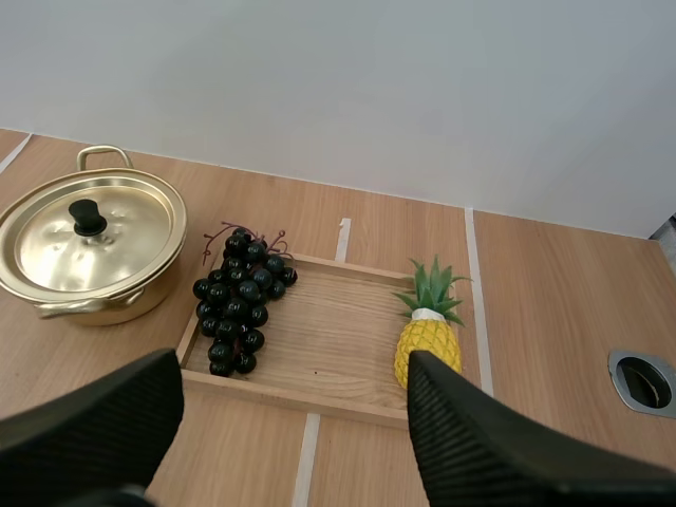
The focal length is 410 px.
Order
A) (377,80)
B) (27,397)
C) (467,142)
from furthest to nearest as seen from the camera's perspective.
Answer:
(467,142) → (377,80) → (27,397)

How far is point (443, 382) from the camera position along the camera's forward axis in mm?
93

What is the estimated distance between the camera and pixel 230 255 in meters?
0.417

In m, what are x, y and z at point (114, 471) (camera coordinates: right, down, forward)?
(-0.047, 0.044, 0.084)

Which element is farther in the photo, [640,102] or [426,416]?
[640,102]

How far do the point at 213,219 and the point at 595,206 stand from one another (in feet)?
1.623

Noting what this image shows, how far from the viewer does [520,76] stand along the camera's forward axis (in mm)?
421

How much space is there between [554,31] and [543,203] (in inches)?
8.86

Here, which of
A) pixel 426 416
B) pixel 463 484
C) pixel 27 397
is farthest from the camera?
pixel 27 397

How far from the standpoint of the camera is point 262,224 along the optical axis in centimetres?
50.8

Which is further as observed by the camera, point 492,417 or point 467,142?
point 467,142

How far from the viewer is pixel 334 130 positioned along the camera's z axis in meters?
0.501

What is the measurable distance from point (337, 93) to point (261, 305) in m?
0.254

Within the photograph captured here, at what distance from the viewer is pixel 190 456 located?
336 mm

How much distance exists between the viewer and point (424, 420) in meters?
0.099

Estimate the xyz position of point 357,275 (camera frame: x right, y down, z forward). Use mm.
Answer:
(19, 19, 455)

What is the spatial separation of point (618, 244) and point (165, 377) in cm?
62.1

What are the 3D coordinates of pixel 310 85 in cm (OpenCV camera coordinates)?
(-3.4, -19.4, 45.8)

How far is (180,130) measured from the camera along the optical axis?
0.528 metres

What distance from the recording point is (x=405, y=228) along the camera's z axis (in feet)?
1.738

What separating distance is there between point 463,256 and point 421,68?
225 mm

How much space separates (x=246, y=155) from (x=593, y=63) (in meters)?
0.407

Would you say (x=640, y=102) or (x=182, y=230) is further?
(x=640, y=102)
